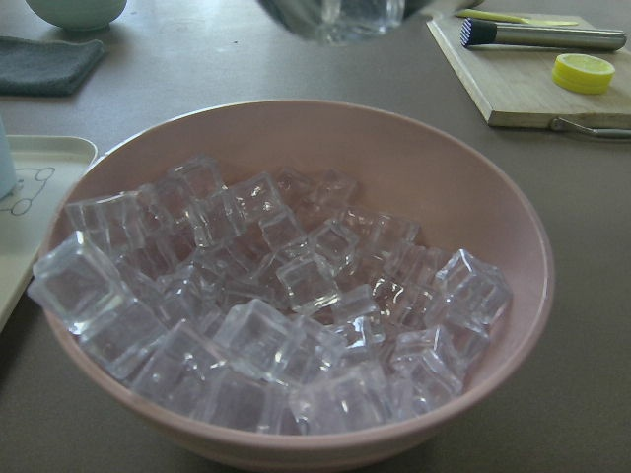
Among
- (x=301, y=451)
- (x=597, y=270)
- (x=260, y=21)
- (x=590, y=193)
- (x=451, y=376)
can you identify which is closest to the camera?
(x=301, y=451)

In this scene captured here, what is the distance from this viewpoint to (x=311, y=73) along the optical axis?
1.738ft

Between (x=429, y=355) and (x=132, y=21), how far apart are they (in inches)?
25.60

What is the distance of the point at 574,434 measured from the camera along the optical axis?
225 mm

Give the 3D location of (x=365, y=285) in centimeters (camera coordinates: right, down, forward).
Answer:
(2.7, 2.5, 25.0)

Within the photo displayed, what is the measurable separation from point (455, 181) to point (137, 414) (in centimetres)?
18.8

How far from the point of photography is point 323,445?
0.390 feet

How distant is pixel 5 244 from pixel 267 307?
0.747ft

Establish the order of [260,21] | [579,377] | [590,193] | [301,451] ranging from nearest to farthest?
[301,451]
[579,377]
[590,193]
[260,21]

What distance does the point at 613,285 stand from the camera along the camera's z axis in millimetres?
302

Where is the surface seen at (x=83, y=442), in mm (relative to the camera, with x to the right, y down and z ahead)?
(-108, 95, 212)

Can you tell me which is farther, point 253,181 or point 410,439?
point 253,181

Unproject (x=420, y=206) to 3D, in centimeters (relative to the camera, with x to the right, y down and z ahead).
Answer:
(6.0, -1.9, 26.2)

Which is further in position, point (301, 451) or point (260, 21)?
point (260, 21)

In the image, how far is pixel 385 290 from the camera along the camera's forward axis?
24.7 cm

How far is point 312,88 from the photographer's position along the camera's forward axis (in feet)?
1.644

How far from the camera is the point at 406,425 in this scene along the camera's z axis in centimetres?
12.6

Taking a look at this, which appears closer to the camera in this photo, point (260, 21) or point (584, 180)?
point (584, 180)

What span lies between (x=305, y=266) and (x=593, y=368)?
0.558 ft

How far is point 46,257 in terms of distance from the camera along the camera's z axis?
0.496 ft

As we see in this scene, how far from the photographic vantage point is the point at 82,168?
0.367 m

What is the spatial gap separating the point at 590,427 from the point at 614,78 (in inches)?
17.46

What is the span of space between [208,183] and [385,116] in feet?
0.340
